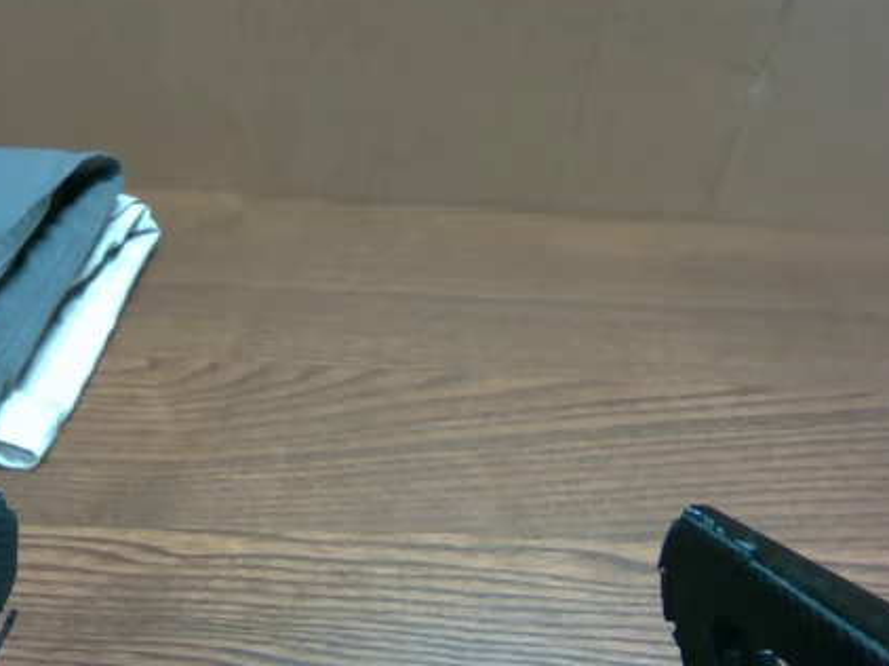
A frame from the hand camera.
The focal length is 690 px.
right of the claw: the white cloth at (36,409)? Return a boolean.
false
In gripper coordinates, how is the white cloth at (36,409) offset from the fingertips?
151 millimetres left, then 128 millimetres down, then 202 millimetres forward
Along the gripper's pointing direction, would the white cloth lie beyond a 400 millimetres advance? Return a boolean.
false
